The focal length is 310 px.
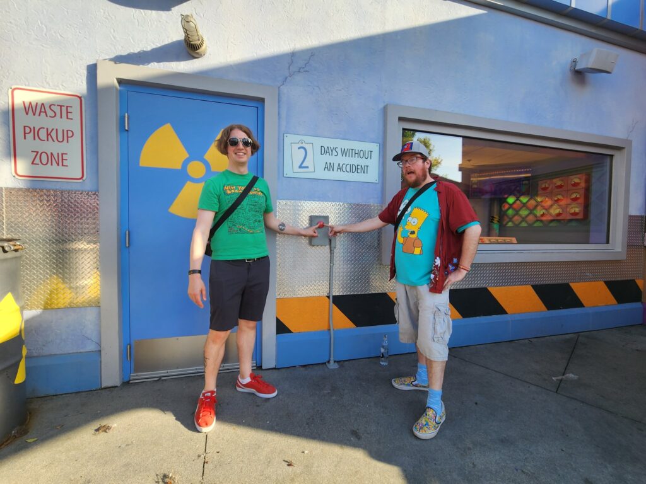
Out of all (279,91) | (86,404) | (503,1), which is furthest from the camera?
(503,1)

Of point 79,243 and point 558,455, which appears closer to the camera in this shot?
point 558,455

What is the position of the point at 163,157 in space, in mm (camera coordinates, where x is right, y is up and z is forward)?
(-1335, 711, 2625)

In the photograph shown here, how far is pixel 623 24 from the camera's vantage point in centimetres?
401

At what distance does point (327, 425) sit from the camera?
217 cm

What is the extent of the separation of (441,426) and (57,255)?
315 centimetres

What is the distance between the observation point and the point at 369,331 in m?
3.20

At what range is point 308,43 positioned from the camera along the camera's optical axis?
2.88m

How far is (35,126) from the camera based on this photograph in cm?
235

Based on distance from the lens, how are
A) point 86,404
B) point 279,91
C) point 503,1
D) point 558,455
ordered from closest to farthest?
point 558,455, point 86,404, point 279,91, point 503,1

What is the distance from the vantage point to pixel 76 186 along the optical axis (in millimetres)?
2459

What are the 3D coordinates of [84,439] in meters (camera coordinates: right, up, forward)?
(-1.51, -1.25, 1.99)

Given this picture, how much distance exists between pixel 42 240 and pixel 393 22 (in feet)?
12.1

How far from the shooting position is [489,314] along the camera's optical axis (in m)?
3.70

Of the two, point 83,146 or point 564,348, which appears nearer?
point 83,146

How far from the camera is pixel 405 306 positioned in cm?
248

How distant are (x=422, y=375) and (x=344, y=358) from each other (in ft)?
2.59

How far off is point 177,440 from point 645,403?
361 centimetres

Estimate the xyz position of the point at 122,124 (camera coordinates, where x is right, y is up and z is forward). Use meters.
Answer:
(-1.63, 0.95, 2.54)

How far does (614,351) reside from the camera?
3.55 m

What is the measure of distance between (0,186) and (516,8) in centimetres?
526

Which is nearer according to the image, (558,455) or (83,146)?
(558,455)

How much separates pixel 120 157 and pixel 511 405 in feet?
12.1
